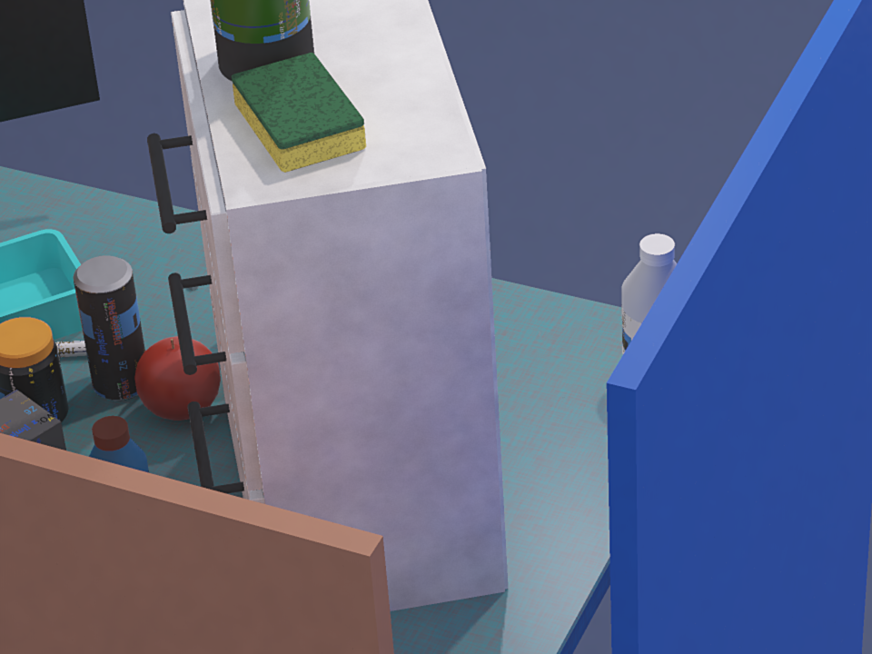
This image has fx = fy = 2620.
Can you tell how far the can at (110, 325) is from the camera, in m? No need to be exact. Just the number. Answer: 2.3
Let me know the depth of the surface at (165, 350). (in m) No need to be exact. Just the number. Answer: 2.3
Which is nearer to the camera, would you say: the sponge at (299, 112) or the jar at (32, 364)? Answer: sponge
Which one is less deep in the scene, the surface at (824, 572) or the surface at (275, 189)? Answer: surface at (275, 189)
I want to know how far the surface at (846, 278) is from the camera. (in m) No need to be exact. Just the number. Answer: 2.2
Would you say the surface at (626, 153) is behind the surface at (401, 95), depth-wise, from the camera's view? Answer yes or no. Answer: yes
